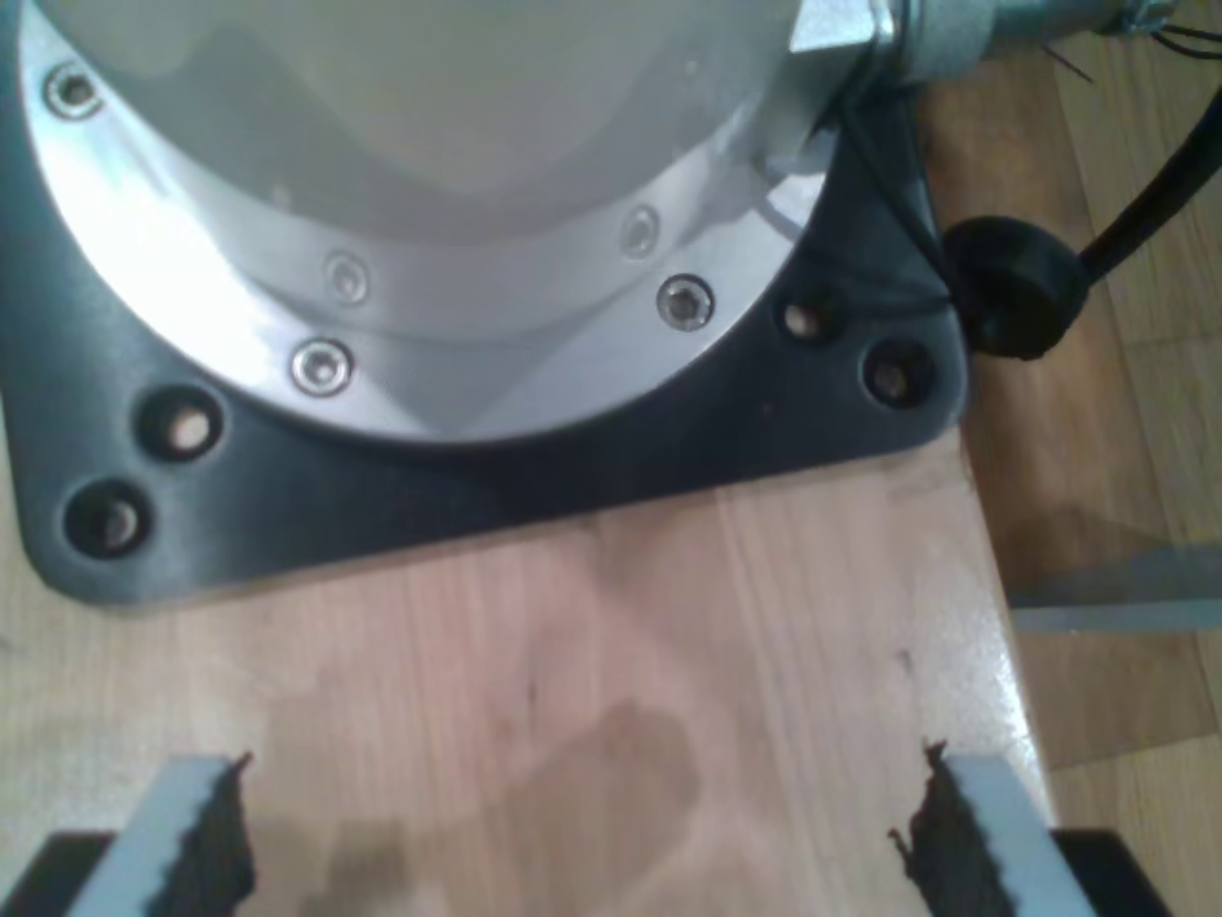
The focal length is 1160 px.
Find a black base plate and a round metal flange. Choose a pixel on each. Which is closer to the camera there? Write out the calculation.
Black base plate: pixel (287, 495), depth ≈ 17.3 cm
Round metal flange: pixel (243, 281), depth ≈ 12.0 cm
Depths: 12.0 < 17.3
Closer: round metal flange
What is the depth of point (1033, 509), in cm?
108.2
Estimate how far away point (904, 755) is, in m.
0.19
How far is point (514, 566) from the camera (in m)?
0.18
